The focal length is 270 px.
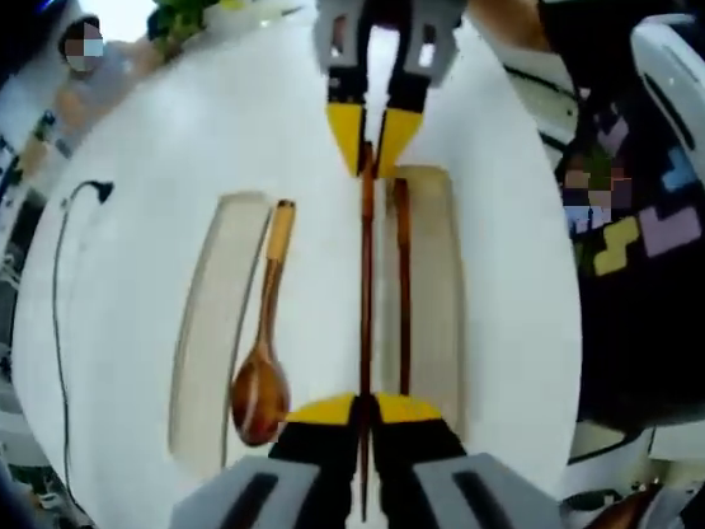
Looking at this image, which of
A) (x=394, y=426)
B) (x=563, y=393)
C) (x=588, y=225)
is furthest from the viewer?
(x=588, y=225)

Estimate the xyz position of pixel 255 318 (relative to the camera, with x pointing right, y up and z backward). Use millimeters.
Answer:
(-71, -38, -182)

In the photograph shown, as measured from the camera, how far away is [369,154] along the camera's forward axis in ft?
0.525

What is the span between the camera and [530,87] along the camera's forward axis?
4.673 ft

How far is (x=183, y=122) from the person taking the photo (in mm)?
305

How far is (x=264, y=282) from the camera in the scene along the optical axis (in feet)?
0.603

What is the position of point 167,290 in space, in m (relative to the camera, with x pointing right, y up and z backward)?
(-0.169, -0.021, -0.198)

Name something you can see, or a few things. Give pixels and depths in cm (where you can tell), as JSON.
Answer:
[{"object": "white tabletop", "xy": [131, 331]}, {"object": "lid", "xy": [207, 318], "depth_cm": 18.4}]

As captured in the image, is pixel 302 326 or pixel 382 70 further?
pixel 382 70

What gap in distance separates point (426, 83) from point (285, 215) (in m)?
0.142

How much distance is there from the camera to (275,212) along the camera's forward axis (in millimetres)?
208

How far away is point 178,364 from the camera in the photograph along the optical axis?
6.73 inches

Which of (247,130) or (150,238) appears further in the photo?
(247,130)

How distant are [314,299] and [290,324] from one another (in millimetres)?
25

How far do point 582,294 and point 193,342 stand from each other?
1.167 ft

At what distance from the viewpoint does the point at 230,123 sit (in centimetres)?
27.8

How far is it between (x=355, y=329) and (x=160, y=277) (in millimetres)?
190

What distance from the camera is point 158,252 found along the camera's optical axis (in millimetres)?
215
